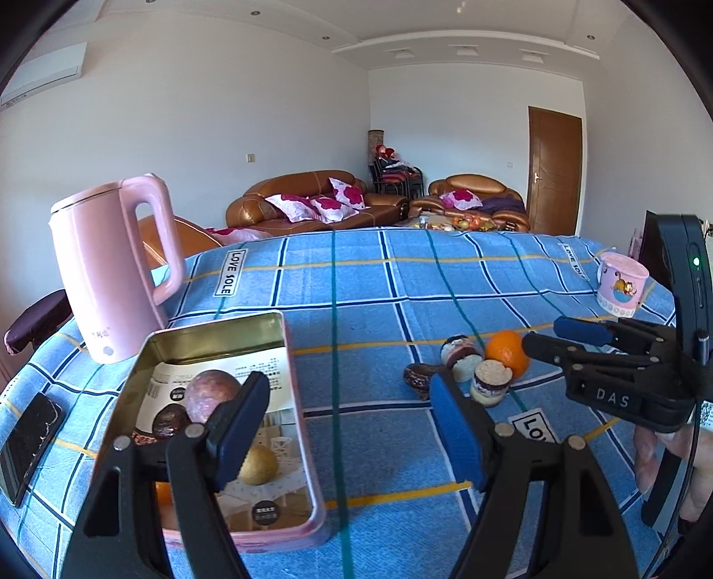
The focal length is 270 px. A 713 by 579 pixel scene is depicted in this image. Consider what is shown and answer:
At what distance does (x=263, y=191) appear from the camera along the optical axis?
232.4 centimetres

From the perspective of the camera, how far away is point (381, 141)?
3912 millimetres

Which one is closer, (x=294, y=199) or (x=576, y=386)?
(x=576, y=386)

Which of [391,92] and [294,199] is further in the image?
[391,92]

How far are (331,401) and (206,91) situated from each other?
2.770m

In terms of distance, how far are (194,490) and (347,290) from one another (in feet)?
1.029

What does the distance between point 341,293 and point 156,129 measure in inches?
91.89

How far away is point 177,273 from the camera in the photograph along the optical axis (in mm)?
294

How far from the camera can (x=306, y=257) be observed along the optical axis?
397mm

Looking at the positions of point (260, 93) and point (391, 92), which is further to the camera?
point (391, 92)

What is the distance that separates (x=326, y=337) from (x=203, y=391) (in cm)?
14.8

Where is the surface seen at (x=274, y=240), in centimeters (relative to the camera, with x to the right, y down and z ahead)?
(-12.2, -10.6, 42.8)

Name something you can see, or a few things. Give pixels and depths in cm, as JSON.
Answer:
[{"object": "tin", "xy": [292, 379], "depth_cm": 17.5}]

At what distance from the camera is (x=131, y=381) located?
17.1 centimetres

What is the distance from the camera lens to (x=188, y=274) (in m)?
0.391

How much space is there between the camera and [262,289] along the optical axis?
358 millimetres

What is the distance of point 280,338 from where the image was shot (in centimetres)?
26.5

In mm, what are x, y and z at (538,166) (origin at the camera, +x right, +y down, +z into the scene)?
(2785, -2022, 2889)
